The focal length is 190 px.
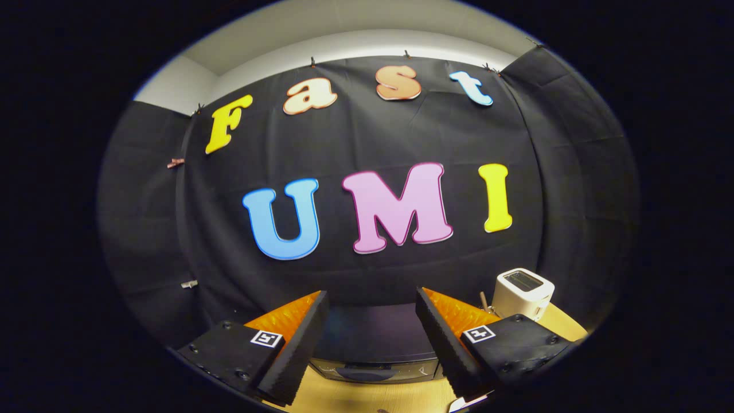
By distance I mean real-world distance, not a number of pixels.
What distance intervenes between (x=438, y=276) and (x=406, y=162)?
1.602 feet

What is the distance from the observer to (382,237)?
61.6cm

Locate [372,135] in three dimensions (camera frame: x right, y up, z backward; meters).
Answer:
(0.000, 0.294, -0.599)

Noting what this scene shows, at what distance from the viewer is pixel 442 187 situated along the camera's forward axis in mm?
609

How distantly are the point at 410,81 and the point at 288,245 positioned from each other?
90.3 cm

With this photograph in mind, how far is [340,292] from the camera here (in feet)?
2.04

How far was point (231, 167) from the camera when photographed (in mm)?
595

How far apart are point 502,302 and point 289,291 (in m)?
0.78

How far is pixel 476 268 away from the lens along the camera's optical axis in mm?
612

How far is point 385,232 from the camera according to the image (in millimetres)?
616

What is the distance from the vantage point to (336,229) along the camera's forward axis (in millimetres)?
617

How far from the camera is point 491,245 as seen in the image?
614 mm

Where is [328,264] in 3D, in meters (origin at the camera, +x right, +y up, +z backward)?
(-0.155, -0.225, -0.621)

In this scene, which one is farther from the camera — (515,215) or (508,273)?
(515,215)

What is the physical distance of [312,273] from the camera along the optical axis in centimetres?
62.3

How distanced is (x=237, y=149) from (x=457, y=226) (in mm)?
953

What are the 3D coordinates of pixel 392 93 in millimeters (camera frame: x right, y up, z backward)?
(79, 521, -587)

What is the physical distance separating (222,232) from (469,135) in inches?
44.86

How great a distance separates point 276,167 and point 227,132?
39.5 cm
